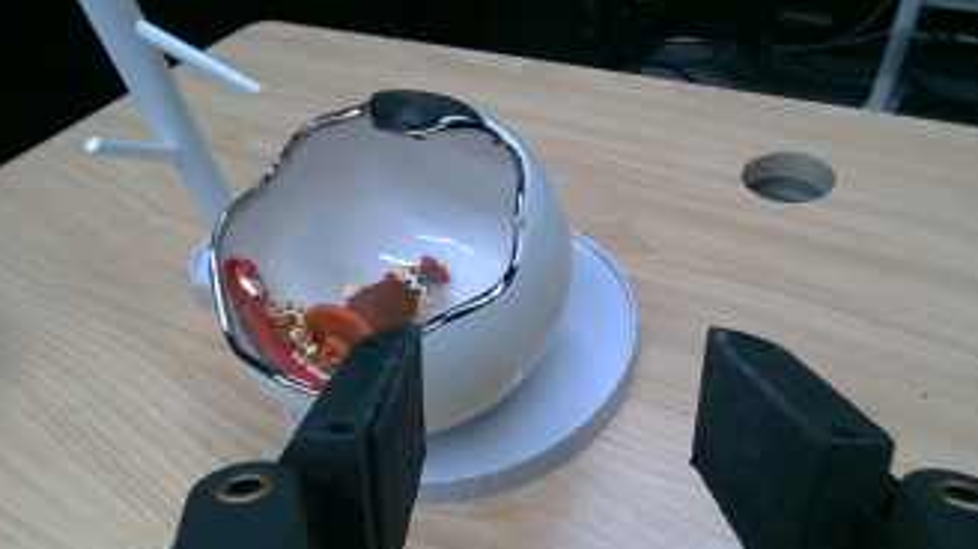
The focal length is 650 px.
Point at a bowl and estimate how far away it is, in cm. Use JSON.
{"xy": [398, 228], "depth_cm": 29.5}
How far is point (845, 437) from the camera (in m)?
0.072
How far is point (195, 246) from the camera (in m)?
0.400
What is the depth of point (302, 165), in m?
0.268
